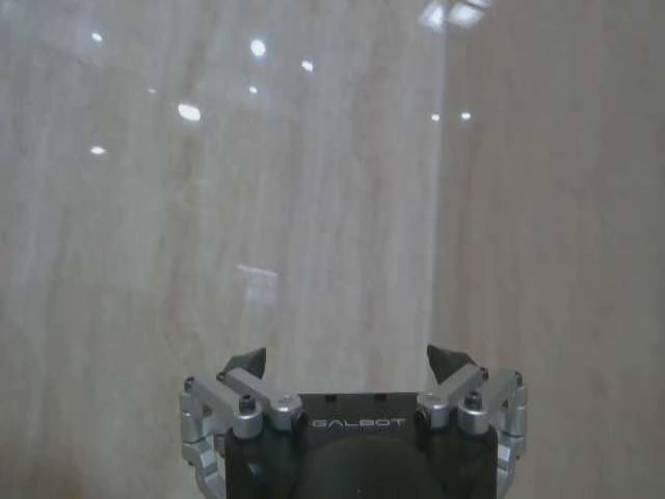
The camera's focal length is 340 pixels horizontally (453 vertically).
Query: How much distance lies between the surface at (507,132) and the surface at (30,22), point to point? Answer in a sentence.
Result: The 3D distance between the surface at (507,132) and the surface at (30,22) comes to 0.499 m.
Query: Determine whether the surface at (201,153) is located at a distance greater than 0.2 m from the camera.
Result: Yes.
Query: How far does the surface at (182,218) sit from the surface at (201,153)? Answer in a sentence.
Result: The direct distance between the surface at (201,153) and the surface at (182,218) works out to 0.058 m.
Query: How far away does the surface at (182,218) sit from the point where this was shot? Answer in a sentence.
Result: Seen from the camera, the surface at (182,218) lies at a depth of 0.357 m.
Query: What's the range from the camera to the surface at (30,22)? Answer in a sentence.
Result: The surface at (30,22) lies at roughly 0.337 m from the camera.
